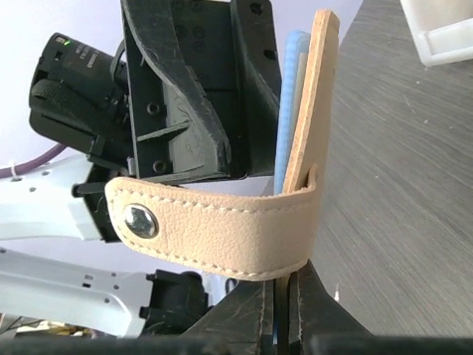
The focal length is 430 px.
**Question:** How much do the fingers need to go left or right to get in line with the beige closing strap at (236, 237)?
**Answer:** Left: 0.4 in

